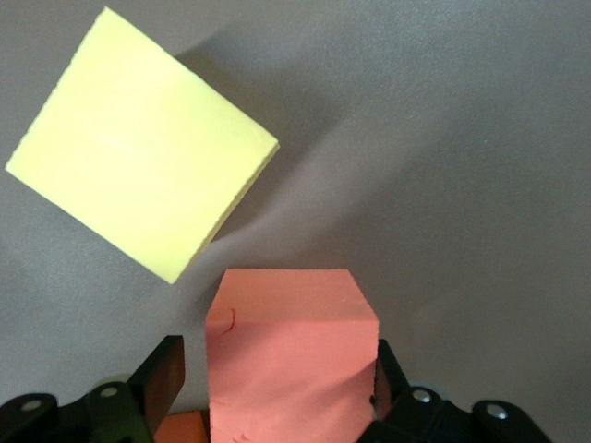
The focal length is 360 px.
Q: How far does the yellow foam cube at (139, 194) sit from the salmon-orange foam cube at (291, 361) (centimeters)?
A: 7.8 cm
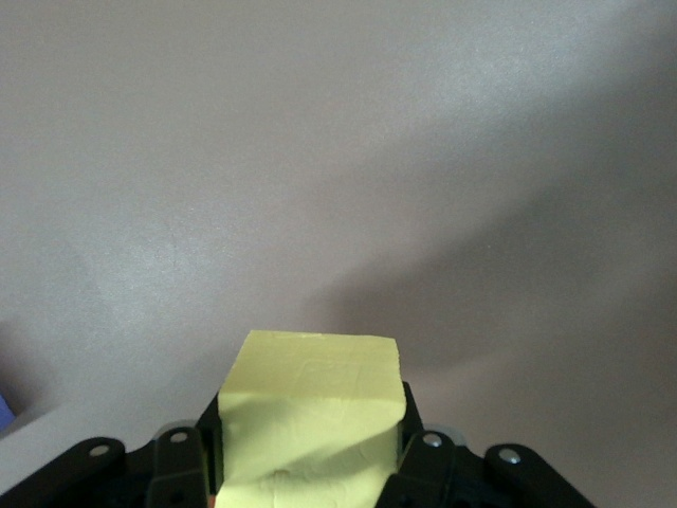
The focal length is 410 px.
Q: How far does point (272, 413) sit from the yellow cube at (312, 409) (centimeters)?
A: 1.2 cm
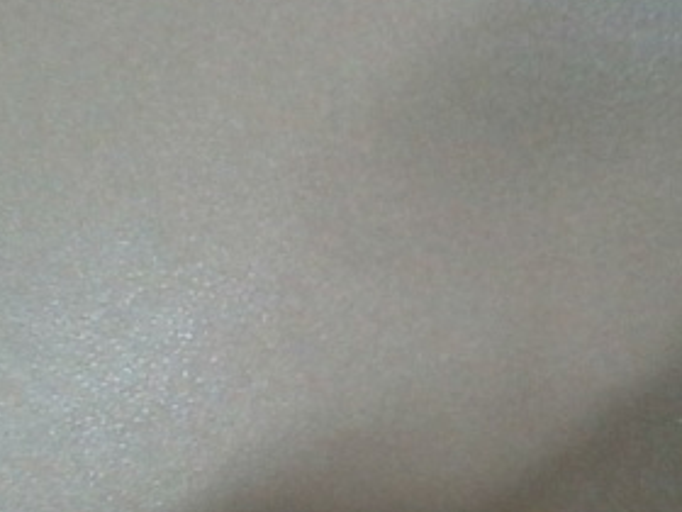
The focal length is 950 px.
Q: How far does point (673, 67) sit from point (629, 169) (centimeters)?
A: 1.8 cm
